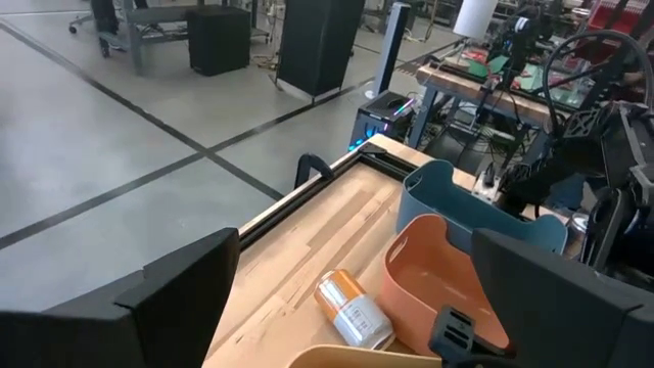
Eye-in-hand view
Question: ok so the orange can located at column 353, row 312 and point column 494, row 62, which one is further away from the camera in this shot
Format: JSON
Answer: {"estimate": "point column 494, row 62"}

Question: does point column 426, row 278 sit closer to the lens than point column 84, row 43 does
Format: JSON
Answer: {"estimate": true}

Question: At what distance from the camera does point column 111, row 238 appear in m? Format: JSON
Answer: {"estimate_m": 1.57}

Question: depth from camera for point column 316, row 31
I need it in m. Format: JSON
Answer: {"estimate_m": 2.92}

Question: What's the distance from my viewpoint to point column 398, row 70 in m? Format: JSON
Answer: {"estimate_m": 3.73}

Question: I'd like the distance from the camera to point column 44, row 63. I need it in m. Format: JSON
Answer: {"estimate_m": 2.84}

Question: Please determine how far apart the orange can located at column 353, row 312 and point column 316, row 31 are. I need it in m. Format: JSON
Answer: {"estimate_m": 2.92}

